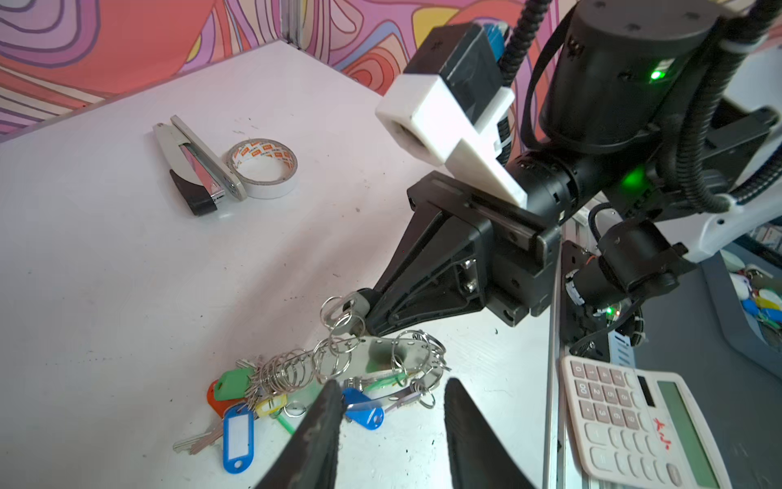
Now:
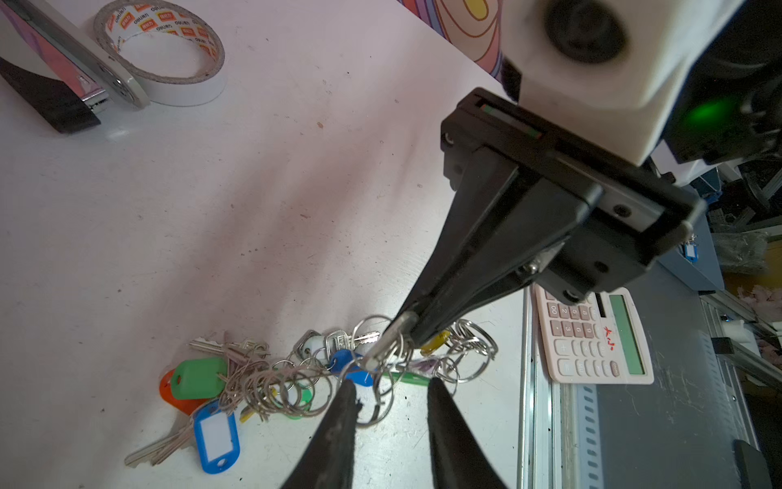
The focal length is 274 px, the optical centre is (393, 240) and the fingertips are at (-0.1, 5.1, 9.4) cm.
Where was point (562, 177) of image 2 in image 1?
[464, 214]
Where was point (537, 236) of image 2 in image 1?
[446, 250]
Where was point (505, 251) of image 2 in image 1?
[427, 260]
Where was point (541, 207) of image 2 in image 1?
[449, 232]
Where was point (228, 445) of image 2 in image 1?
[245, 448]
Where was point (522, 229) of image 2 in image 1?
[437, 245]
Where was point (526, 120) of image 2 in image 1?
[455, 186]
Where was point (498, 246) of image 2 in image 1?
[423, 257]
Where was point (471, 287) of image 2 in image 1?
[404, 284]
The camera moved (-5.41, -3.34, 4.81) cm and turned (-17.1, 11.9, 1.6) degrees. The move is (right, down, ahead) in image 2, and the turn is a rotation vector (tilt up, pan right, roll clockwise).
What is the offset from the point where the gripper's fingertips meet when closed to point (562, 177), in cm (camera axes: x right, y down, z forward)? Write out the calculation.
Match in image 1: (464, 214)
Lens distortion: small
Corrected for the turn = (464, 214) rotated by (17.1, -11.9, -1.6) degrees = (406, 127)
Disparity in x = 406 − 562 = -156 px
Pixels from centre = 406 − 393 = 13 px
Depth = (focal length × move right − pixels from centre × move ahead) ÷ disparity = (274 × (-5.41) − 13 × 4.81) ÷ (-156) = (-1482.34 − 62.53) ÷ (-156) = -1544.87 ÷ (-156) = 9.9 cm
Right of the camera ≈ 6.1 cm
Down from the camera ≈ -2.1 cm
Offset = (right, down, depth) − fingertips = (6.1, -2.1, 9.9) − (-0.1, 5.1, 9.4) = (6.2, -7.2, 0.5) cm
Would the fingertips close on that exact spot? no
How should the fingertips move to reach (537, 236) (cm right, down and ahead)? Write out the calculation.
Match in image 1: (446, 250)
Lens distortion: small
Corrected for the turn = (446, 250) rotated by (17.1, -11.9, -1.6) degrees = (388, 166)
Disparity in x = 388 − 537 = -149 px
Pixels from centre = 388 − 393 = -5 px
Depth = (focal length × move right − pixels from centre × move ahead) ÷ disparity = (274 × (-5.41) − (-5) × 4.81) ÷ (-149) = (-1482.34 − (-24.05)) ÷ (-149) = -1458.29 ÷ (-149) = 9.8 cm
Right of the camera = (x − centre x) × depth ÷ focal length = (537 − 393) × 9.8 ÷ 274 = 5.2 cm
Down from the camera = (y − centre y) × depth ÷ focal length = (236 − 240) × 9.8 ÷ 274 = -0.1 cm
Offset = (right, down, depth) − fingertips = (5.2, -0.1, 9.8) − (-0.1, 5.1, 9.4) = (5.3, -5.2, 0.4) cm
Would the fingertips close on that exact spot? no
